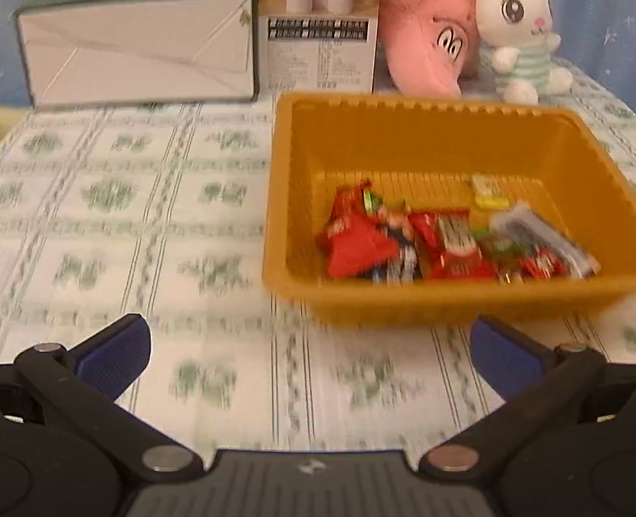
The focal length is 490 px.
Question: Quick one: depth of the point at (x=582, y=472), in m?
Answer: 0.05

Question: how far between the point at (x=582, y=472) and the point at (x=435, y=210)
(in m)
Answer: 0.30

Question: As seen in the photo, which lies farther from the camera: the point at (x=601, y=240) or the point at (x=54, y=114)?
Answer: point at (x=54, y=114)

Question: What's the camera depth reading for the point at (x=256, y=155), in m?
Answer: 0.44

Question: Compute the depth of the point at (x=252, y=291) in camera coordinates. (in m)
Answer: 0.33

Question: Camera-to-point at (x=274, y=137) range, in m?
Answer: 0.34

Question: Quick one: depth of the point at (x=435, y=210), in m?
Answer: 0.34

